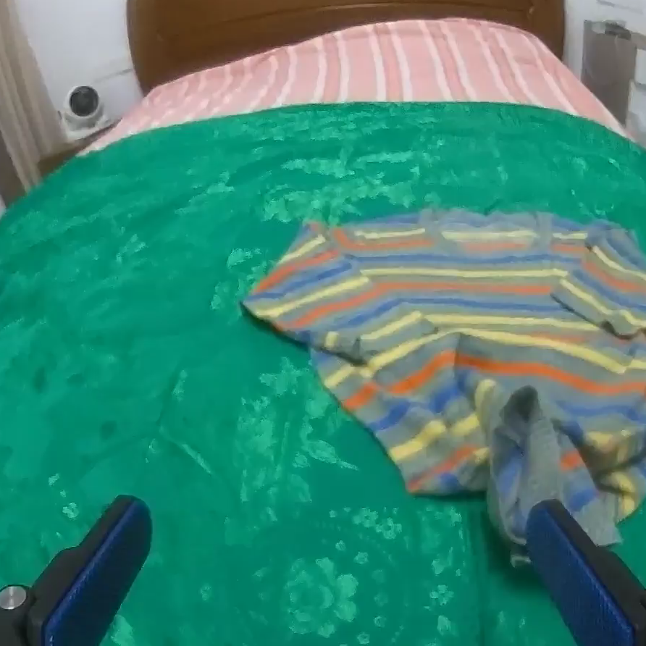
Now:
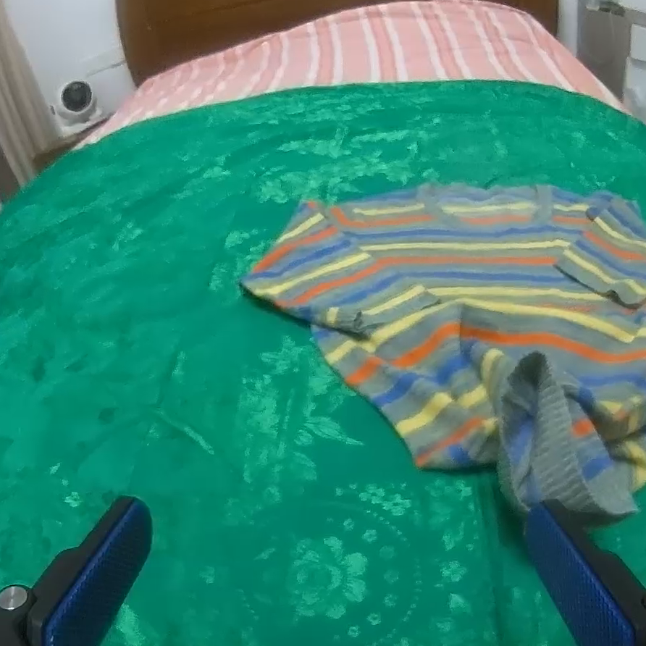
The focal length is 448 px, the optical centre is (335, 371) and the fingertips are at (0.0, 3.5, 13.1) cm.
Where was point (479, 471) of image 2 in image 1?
[469, 498]
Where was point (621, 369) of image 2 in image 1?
[613, 401]
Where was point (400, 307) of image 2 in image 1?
[398, 333]
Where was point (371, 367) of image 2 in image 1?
[367, 393]
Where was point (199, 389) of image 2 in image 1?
[200, 408]
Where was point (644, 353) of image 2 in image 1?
[635, 385]
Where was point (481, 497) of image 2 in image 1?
[470, 524]
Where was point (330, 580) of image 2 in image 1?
[321, 600]
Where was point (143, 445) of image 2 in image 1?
[144, 462]
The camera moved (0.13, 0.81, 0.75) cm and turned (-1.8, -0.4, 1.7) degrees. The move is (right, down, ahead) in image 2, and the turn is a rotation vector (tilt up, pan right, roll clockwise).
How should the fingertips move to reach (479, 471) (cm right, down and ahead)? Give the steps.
Match in image 1: (469, 498)
Lens distortion: small
With the camera's turn undone = (469, 498) rotated by (1.8, 0.4, -1.7) degrees = (475, 479)
Disparity in y = 479 - 471 = 8 px, too small to triangulate
Estimated depth ≈ 25.4 cm
Right of the camera ≈ 8.6 cm
Down from the camera ≈ 6.0 cm
From the fingertips = (right, down, depth) - fingertips = (8.6, 6.0, 25.4) - (0.0, 3.5, 13.1) = (8.6, 2.5, 12.3) cm
Between the fingers? no
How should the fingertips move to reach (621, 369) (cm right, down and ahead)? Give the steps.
Match in image 1: (613, 401)
Lens distortion: too large to triangulate
Estimated depth ≈ 25.4 cm
Right of the camera ≈ 19.1 cm
Down from the camera ≈ -0.1 cm
From the fingertips = (right, down, depth) - fingertips = (19.1, -0.1, 25.4) - (0.0, 3.5, 13.1) = (19.1, -3.6, 12.3) cm
Between the fingers? no
